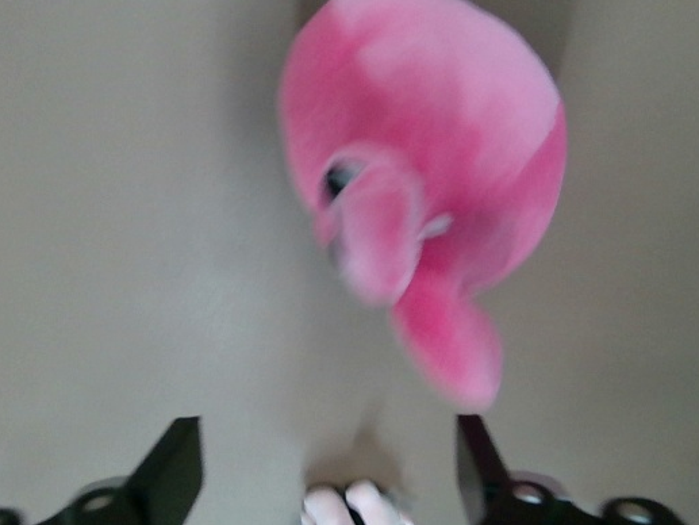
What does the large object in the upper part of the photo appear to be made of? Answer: It appears to be made of soft, plush fabric.
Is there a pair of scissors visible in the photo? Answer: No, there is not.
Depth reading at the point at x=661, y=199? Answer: About 418 mm
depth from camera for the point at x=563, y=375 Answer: About 559 mm
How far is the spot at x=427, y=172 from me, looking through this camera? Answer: About 222 mm
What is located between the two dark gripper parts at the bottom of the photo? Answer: A small pale pink and white object with a dark line down its middle is located between them.
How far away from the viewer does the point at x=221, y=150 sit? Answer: About 359 mm
